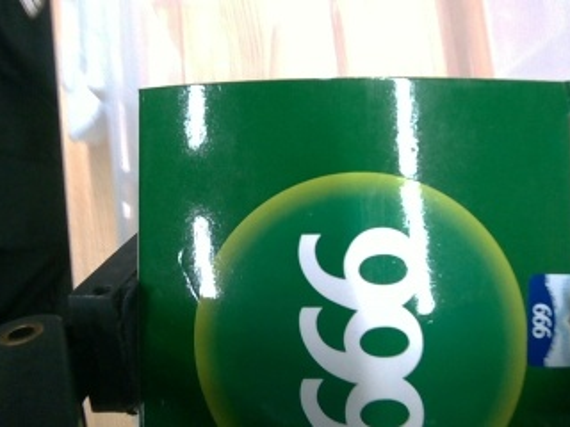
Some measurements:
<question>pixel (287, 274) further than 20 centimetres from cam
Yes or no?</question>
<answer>No</answer>
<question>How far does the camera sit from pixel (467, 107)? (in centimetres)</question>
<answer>The camera is 6.4 centimetres from pixel (467, 107).</answer>
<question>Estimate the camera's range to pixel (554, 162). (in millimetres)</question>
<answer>I'd say 65 millimetres.</answer>
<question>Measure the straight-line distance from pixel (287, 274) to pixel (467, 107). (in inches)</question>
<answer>Around 1.6 inches.</answer>
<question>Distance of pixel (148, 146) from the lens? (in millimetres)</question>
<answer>Roughly 72 millimetres from the viewpoint.</answer>
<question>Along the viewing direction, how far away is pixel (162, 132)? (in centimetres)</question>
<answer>It's 7.1 centimetres away.</answer>
